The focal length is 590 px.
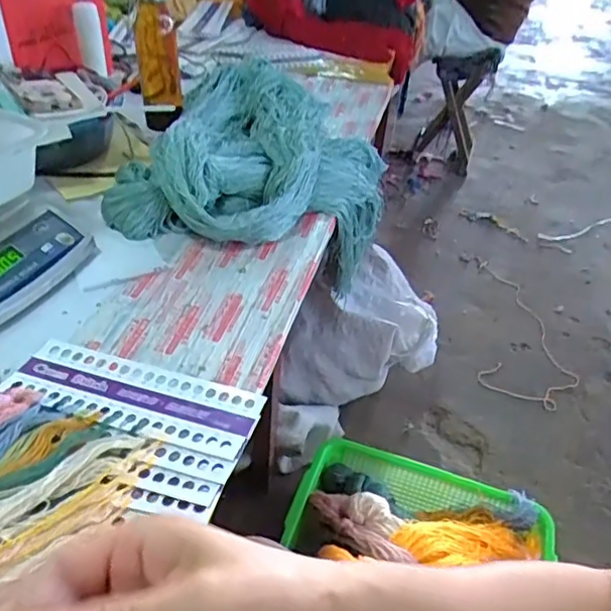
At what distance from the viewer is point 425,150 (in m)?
2.417

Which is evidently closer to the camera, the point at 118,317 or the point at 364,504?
the point at 118,317

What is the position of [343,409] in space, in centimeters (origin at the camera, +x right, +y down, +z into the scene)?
(8.6, 23.6, 132.1)

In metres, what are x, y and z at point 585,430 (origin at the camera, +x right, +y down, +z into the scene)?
(0.669, 0.298, 1.394)

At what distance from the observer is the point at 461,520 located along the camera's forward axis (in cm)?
105.8

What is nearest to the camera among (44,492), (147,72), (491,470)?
(44,492)

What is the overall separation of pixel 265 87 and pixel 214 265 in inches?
17.76

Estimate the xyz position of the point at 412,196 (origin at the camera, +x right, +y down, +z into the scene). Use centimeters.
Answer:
(38.8, -39.4, 213.7)

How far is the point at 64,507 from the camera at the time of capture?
0.452 metres

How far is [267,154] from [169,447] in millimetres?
465

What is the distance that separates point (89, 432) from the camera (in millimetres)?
513

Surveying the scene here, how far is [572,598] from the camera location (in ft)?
1.090

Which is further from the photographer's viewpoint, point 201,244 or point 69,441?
point 201,244

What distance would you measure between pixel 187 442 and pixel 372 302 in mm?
730

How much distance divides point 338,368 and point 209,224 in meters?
0.540

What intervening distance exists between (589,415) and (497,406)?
0.742ft

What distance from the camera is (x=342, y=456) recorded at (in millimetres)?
1126

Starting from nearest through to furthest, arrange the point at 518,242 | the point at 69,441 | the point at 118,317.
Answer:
the point at 69,441 < the point at 118,317 < the point at 518,242

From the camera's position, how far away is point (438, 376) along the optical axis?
1.484 m

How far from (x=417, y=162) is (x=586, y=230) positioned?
2.249 ft

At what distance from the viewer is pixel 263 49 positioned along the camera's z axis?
51.04 inches

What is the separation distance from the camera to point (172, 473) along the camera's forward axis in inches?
19.30
